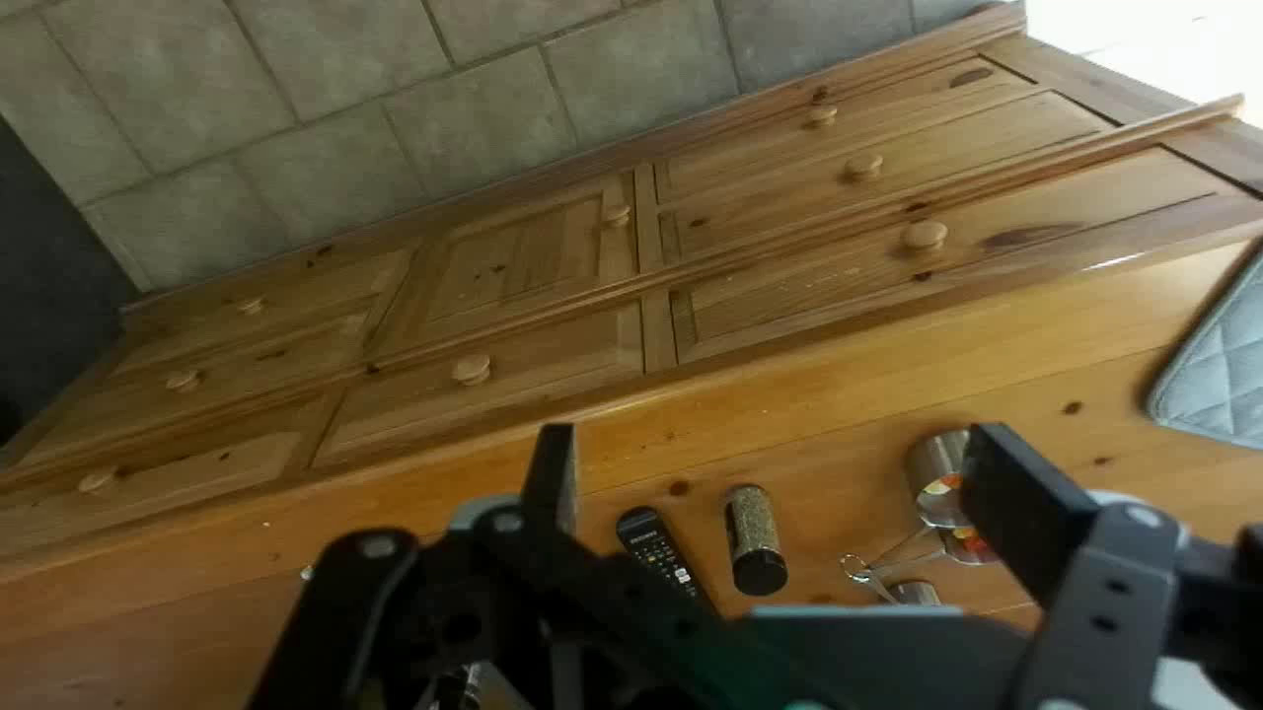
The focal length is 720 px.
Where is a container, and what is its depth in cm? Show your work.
Pixel: (756, 540)
Edge pixels: (729, 543), (778, 536)
Size in pixels = sqrt((778 - 729)**2 + (543 - 536)**2) = 49 px
Real size ~ 4.1 cm
Depth = focal length * real size / size in pixels = 720 * 4.1 / 49 = 60.2 cm
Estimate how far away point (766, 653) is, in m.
0.079
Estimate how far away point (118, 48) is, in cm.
120.3
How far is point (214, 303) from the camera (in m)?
1.315
